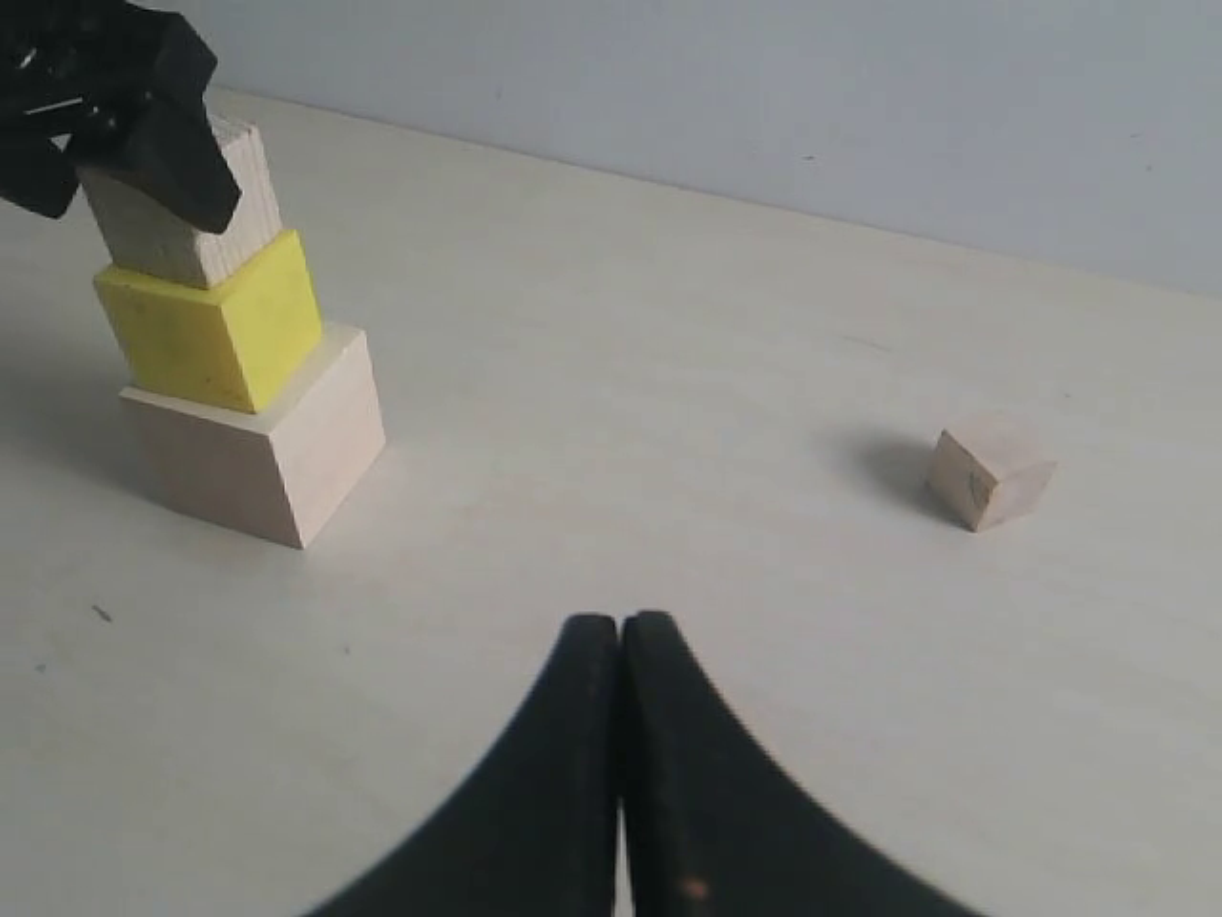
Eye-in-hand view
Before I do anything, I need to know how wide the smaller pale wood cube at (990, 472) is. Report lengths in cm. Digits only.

6.2

